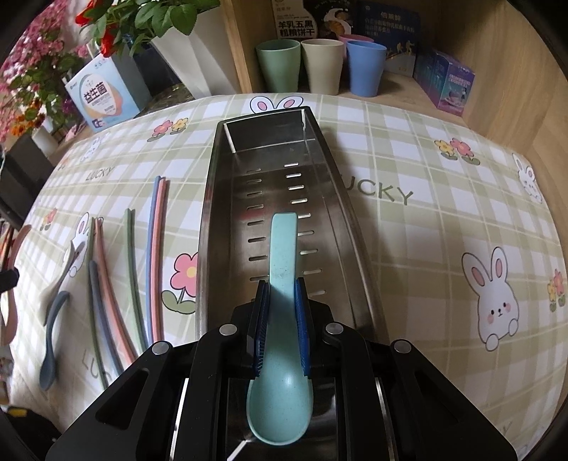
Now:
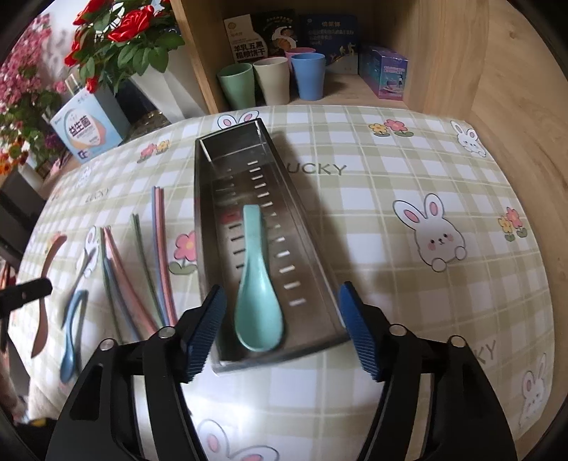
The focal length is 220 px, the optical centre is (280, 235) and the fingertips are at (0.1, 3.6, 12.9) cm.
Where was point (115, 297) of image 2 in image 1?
[97, 313]
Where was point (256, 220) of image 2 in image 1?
[289, 250]
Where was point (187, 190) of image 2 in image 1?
[198, 188]
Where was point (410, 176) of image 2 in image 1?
[479, 220]
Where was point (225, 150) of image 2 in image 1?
[256, 142]
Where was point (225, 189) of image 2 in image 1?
[249, 196]
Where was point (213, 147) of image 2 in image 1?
[241, 135]
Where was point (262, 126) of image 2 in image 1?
[311, 117]
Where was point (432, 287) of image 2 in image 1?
[479, 370]
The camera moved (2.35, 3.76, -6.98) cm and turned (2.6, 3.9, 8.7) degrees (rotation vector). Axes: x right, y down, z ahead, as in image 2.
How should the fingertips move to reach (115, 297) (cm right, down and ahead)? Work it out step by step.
In image 1: (97, 313)
Lens distortion: too large to triangulate
Estimated depth ≈ 20.6 cm
Right of the camera ≈ -20.3 cm
Down from the camera ≈ 7.6 cm
Offset = (right, down, depth) - fingertips = (-20.3, 7.6, 20.6) - (0.1, 3.6, 12.9) = (-20.4, 4.0, 7.7) cm
Would closing now pinch that exact spot? no
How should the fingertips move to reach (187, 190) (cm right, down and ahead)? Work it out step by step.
In image 1: (198, 188)
Lens distortion: too large to triangulate
Estimated depth ≈ 27.8 cm
Right of the camera ≈ -12.8 cm
Down from the camera ≈ -6.2 cm
Offset = (right, down, depth) - fingertips = (-12.8, -6.2, 27.8) - (0.1, 3.6, 12.9) = (-12.9, -9.8, 14.9) cm
Would closing now pinch that exact spot? no
